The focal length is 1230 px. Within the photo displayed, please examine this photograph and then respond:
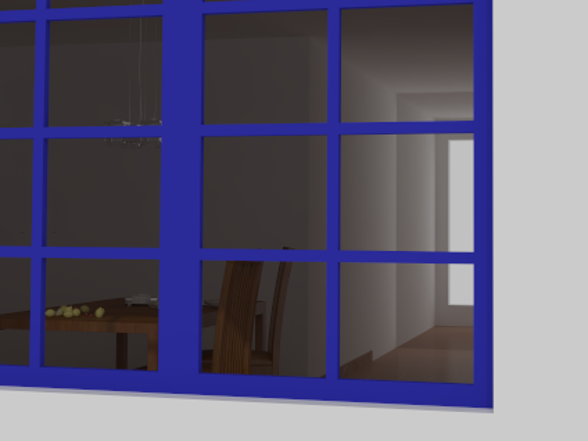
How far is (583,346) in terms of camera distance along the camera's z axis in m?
3.01

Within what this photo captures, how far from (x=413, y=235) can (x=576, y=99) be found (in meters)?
10.3

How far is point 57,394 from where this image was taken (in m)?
3.34

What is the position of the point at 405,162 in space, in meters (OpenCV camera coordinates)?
(1.15, -0.60, 12.71)

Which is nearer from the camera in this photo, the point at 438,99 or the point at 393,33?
the point at 393,33

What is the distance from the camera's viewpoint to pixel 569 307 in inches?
119

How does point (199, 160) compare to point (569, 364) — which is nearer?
point (569, 364)

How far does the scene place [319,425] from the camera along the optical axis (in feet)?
10.4

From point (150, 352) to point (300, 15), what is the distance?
9.96ft

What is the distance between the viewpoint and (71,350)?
29.3ft

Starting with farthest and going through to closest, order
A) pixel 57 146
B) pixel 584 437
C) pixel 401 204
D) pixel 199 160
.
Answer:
pixel 401 204 > pixel 57 146 > pixel 199 160 > pixel 584 437

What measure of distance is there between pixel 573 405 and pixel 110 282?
619 cm

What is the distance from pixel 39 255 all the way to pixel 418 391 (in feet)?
3.67

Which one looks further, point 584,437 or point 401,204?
point 401,204

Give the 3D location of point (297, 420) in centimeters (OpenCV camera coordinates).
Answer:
(1, 51, 318)

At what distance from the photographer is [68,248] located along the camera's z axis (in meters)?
3.43

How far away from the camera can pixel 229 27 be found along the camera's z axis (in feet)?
26.7

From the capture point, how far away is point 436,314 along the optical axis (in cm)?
1497

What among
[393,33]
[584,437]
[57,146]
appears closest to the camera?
[584,437]

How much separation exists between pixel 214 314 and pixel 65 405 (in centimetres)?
286

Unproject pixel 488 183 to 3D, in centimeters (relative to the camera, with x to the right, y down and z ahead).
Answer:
(50, -9, 315)

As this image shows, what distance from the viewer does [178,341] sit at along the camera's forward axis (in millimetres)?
3348

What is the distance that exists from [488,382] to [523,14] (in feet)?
3.04
